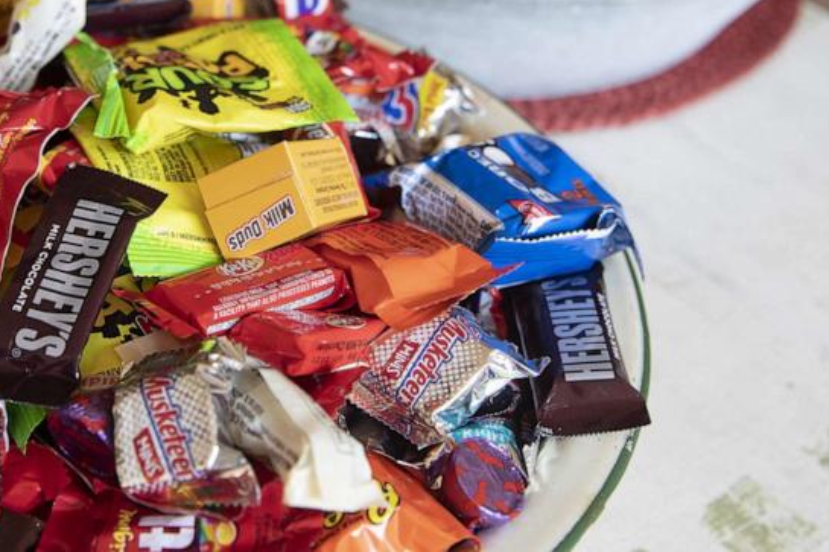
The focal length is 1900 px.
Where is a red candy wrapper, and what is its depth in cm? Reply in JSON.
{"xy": [244, 292], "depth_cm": 54.1}
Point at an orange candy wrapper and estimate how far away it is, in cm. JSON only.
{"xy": [403, 269], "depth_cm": 54.8}
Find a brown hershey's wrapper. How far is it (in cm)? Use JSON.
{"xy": [58, 288], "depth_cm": 53.3}
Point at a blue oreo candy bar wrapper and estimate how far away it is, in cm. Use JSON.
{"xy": [513, 207], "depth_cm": 57.2}
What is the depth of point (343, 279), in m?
0.557
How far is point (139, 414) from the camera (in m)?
0.505
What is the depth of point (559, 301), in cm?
57.3
